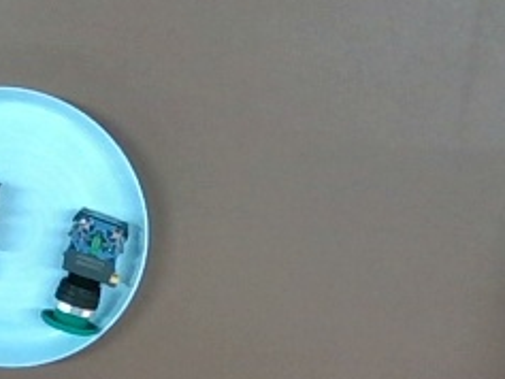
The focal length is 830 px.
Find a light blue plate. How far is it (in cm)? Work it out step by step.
Pixel: (50, 156)
Edge pixels: (6, 88), (6, 367)
Apparent span = 367 - 88 = 279 px
Physical span ≈ 18.4 cm
Distance from the camera = focal length × physical span / apparent span = 830 × 18.4 / 279 = 54.7 cm
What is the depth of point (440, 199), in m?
0.55
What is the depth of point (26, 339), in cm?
56.5
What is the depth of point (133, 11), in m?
0.53
